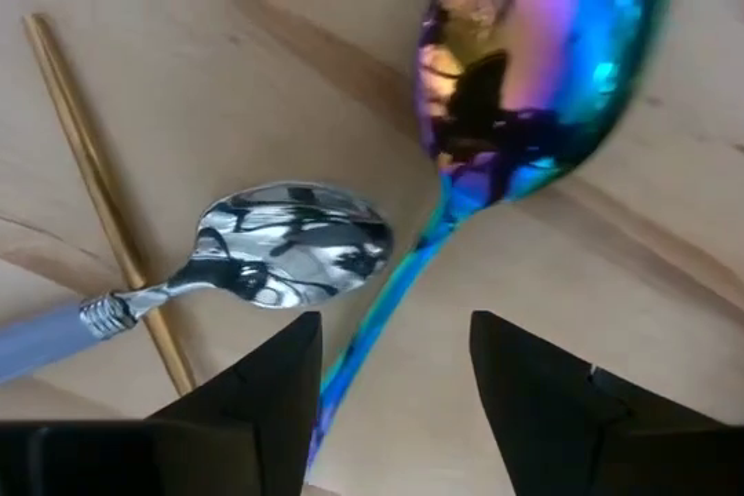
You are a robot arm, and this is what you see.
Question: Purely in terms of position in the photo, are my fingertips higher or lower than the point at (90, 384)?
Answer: higher

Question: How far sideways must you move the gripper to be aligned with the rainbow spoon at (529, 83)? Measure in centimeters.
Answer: right 2.3

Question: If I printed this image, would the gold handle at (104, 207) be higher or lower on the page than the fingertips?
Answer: higher

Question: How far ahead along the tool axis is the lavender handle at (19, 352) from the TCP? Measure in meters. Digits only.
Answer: 0.013

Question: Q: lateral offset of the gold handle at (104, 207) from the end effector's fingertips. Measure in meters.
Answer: left 0.074

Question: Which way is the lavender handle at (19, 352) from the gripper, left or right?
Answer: left

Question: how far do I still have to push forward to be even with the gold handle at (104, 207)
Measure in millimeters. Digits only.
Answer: 12

